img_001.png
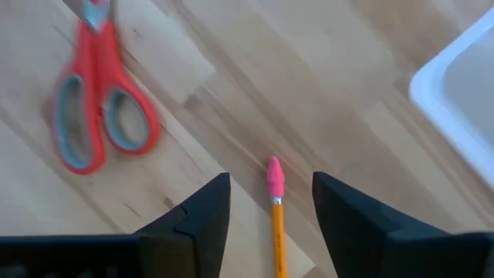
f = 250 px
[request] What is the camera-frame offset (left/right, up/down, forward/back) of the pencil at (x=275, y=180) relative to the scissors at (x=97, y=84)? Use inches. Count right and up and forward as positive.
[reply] [+4.7, -2.5, -0.2]
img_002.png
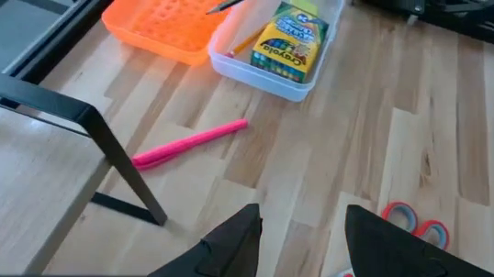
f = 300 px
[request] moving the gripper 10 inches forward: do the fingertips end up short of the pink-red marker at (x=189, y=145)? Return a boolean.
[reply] false
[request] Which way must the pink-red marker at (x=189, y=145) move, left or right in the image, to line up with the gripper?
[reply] right
